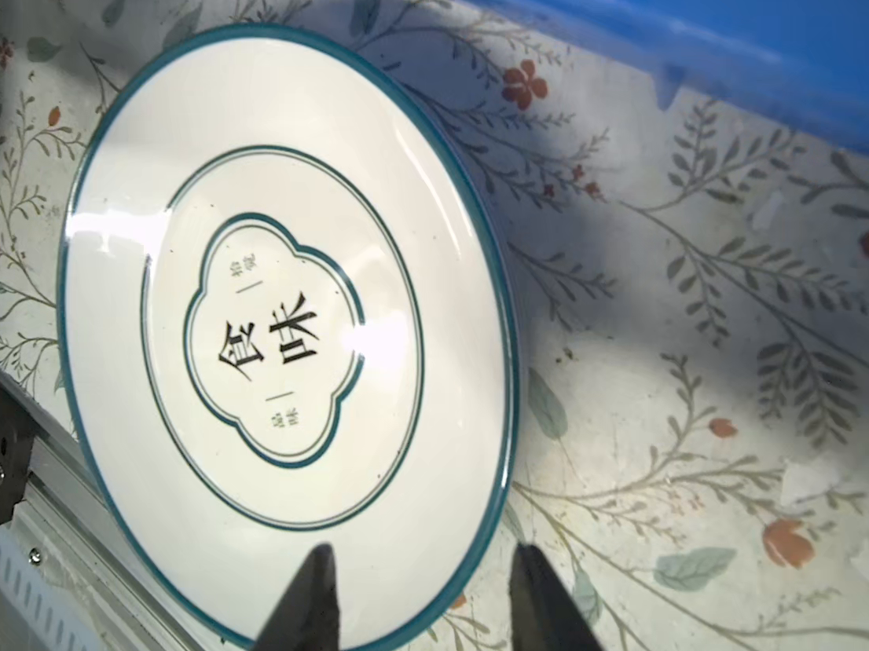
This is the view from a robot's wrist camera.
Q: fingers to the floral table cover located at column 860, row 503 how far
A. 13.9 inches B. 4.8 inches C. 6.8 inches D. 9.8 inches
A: B.
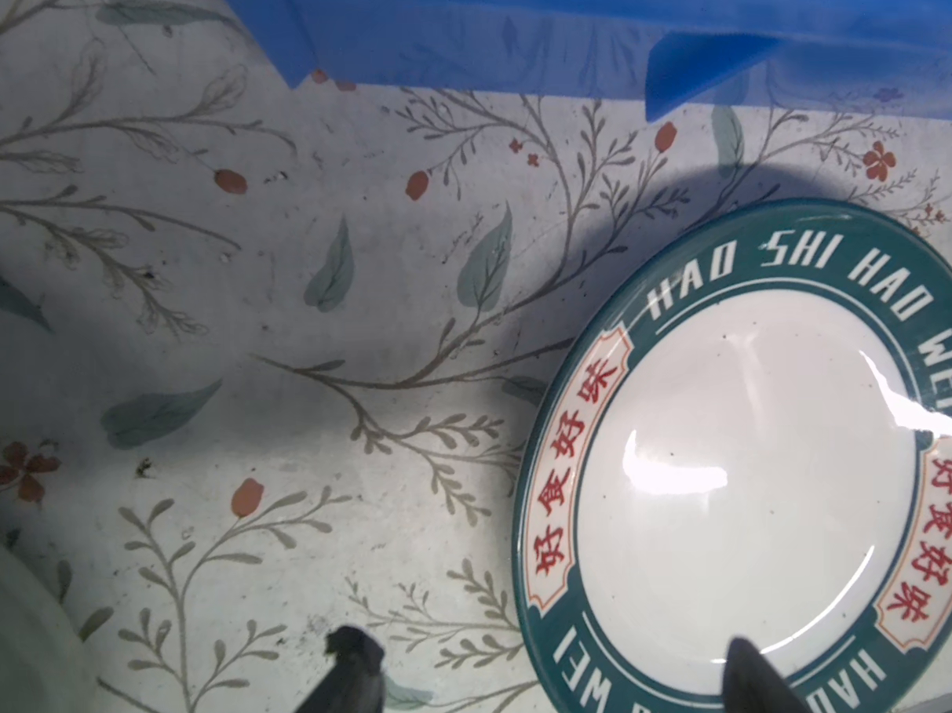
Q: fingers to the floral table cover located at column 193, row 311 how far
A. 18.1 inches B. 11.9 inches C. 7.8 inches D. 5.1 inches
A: D.
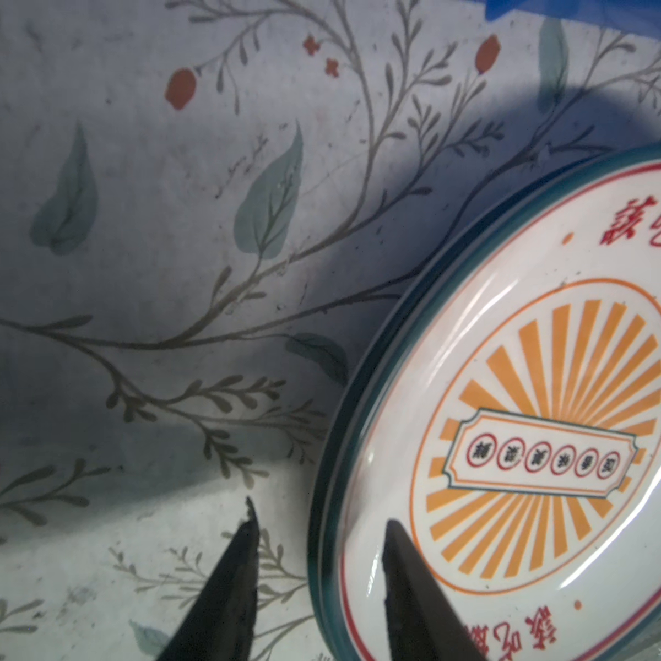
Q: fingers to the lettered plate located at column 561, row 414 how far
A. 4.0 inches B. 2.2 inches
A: A.
